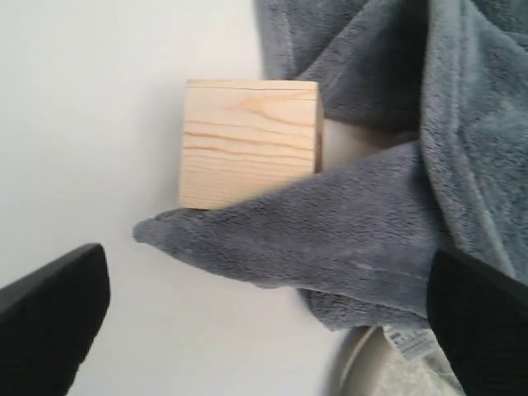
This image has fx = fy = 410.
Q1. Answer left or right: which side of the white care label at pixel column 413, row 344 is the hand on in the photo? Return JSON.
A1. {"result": "left"}

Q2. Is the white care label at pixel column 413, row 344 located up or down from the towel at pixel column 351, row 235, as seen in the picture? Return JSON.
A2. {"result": "down"}

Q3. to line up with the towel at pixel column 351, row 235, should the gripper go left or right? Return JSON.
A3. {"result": "right"}

